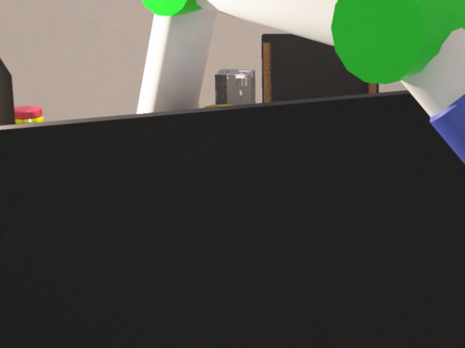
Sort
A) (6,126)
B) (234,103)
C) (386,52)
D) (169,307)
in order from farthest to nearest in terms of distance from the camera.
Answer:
1. (234,103)
2. (169,307)
3. (6,126)
4. (386,52)

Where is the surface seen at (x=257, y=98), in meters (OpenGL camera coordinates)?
(0.130, 0.389, -4.949)

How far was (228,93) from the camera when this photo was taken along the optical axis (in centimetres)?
184.4

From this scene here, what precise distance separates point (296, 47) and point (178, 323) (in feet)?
8.111

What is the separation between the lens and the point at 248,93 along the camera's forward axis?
1.838 meters

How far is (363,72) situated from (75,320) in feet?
1.406

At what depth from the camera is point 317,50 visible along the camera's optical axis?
340.2 centimetres

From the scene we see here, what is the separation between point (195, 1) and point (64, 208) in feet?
0.817

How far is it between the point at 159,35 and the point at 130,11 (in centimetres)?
406.5

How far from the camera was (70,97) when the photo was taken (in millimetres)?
5193

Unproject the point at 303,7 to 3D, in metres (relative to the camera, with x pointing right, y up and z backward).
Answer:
(0.061, 0.144, -0.825)

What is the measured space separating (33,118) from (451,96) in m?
1.160

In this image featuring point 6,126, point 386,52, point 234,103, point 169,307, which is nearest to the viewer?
point 386,52

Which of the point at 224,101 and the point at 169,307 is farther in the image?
the point at 224,101

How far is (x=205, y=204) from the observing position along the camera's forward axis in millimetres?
1018

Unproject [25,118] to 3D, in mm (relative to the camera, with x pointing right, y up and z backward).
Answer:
(-383, 102, -1764)

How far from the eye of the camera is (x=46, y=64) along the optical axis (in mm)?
5178

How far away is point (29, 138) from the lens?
0.936 meters

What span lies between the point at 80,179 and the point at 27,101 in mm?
4424

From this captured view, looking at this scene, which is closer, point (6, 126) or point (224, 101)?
point (6, 126)

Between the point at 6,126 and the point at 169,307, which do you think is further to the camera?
the point at 169,307

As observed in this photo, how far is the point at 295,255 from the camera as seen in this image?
107.2 cm

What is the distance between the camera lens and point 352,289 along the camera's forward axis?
1.109m
